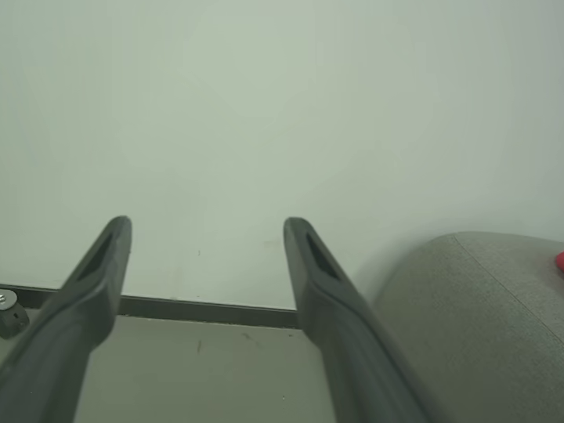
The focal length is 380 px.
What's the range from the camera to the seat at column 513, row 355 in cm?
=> 55.3 cm.
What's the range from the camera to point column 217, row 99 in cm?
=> 55.6 cm.
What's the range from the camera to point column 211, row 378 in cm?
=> 68.1 cm.
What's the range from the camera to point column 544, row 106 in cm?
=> 70.9 cm.
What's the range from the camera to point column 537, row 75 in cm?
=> 67.3 cm.
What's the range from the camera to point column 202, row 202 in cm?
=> 64.2 cm.
